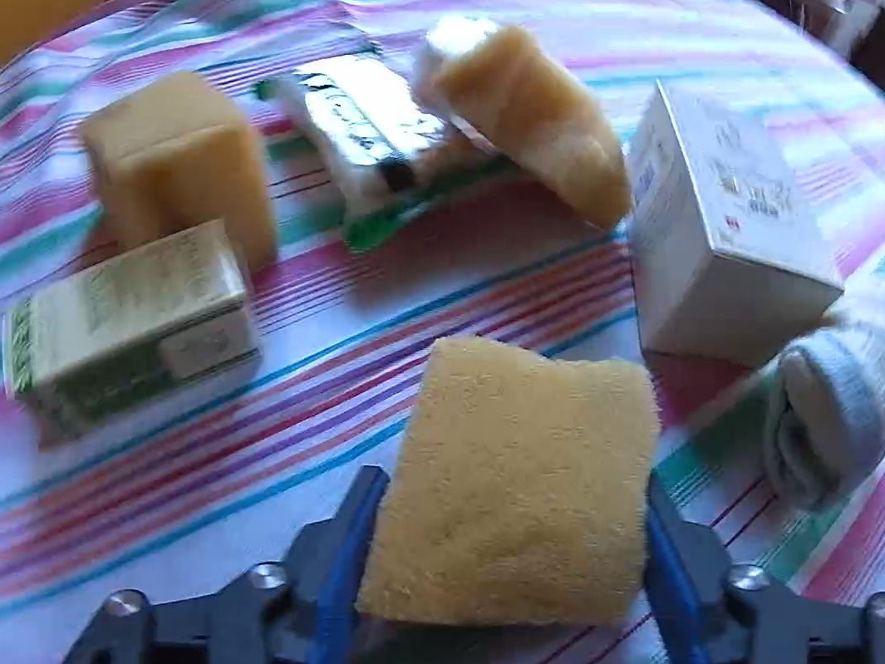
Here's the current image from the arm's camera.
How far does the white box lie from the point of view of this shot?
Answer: 5 inches
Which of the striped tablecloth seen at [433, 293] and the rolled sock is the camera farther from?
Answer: The striped tablecloth
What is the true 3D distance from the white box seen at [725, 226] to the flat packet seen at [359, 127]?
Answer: 5 inches
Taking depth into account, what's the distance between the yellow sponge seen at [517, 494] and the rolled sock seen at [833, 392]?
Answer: 3 inches
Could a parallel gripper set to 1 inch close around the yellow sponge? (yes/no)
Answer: No
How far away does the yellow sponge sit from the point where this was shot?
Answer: 4 inches
